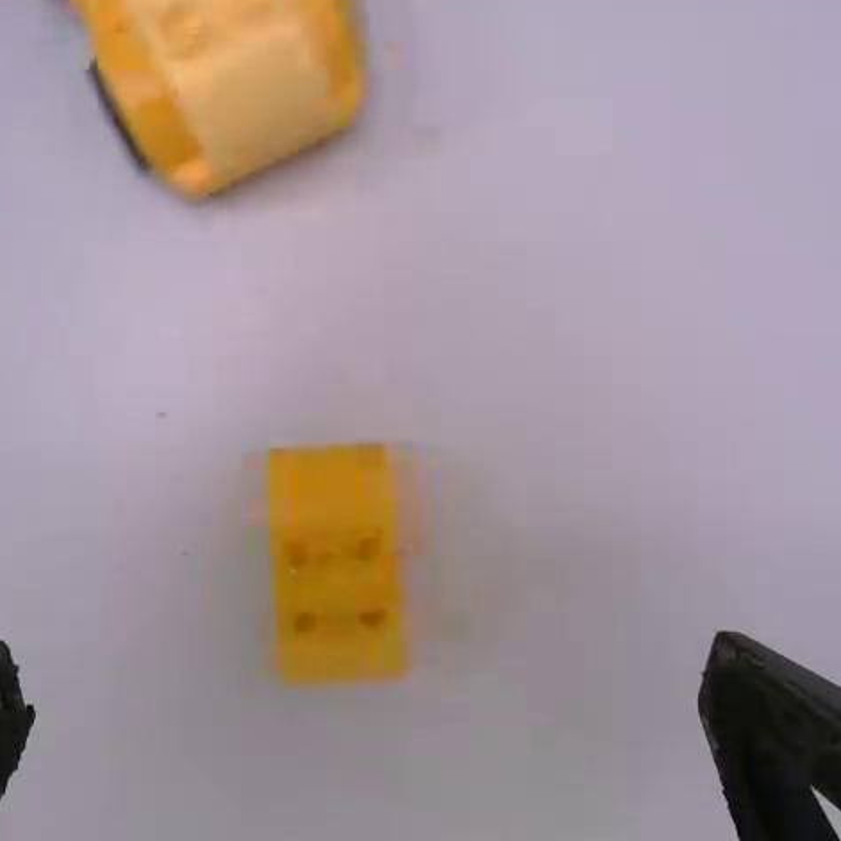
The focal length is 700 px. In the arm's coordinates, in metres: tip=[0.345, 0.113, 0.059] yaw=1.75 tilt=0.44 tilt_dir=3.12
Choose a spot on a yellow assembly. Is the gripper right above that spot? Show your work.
Yellow assembly: pixel (222, 77)
Where the gripper would land: (335, 561)
Gap right in the picture ≈ -0.024 m
Gap up in the picture ≈ 0.106 m
Picture right, in the arm's axes = (cos(yaw), sin(yaw)) = (cos(1.75), sin(1.75)) = (-0.178, 0.984)
Picture up, in the arm's axes = (-sin(yaw), cos(yaw)) = (-0.984, -0.178)
Move = gap right * picture right + gap up * picture up = -0.024 * (-0.178, 0.984) + 0.106 * (-0.984, -0.178) = (-0.100, -0.042) m
Target = tip + move = (0.345, 0.113) + (-0.100, -0.042) = (0.245, 0.071) m
Length of the move = sqrt((-0.100)^2 + (-0.042)^2) = 0.108 m
Lined up (within 0.02 m)? 0.108 >= 0.02, so no
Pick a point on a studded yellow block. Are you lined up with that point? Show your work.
Studded yellow block: pixel (333, 518)
Where the gripper would land: (335, 561)
Gap right in the picture ≈ 0.000 m
Gap up in the picture ≈ 0.010 m
Picture right, in the arm's axes = (cos(yaw), sin(yaw)) = (cos(1.75), sin(1.75)) = (-0.178, 0.984)
Picture up, in the arm's axes = (-sin(yaw), cos(yaw)) = (-0.984, -0.178)
Move = gap right * picture right + gap up * picture up = 0.000 * (-0.178, 0.984) + 0.010 * (-0.984, -0.178) = (-0.010, -0.002) m
Target = tip + move = (0.345, 0.113) + (-0.010, -0.002) = (0.335, 0.111) m
Length of the move = sqrt((-0.010)^2 + (-0.002)^2) = 0.010 m
Lined up (within 0.02 m)? 0.010 < 0.02, so yes
